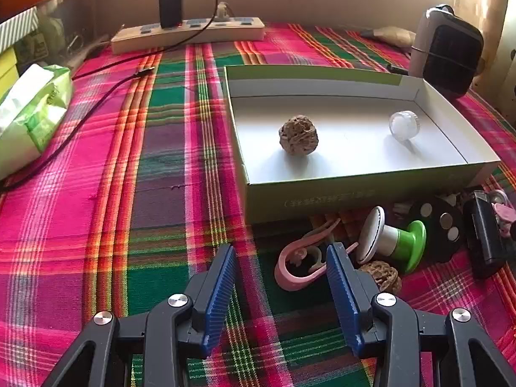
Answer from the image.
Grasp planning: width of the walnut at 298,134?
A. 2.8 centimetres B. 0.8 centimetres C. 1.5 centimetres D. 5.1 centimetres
A. 2.8 centimetres
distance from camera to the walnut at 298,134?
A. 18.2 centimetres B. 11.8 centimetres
A. 18.2 centimetres
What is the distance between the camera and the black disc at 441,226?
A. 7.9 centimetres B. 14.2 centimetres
B. 14.2 centimetres
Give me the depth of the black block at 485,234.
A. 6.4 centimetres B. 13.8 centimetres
B. 13.8 centimetres
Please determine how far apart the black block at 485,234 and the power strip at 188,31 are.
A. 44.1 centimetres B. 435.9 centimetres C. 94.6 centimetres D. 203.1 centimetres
A. 44.1 centimetres
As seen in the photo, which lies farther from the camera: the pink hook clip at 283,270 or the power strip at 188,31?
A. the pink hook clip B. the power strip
B. the power strip
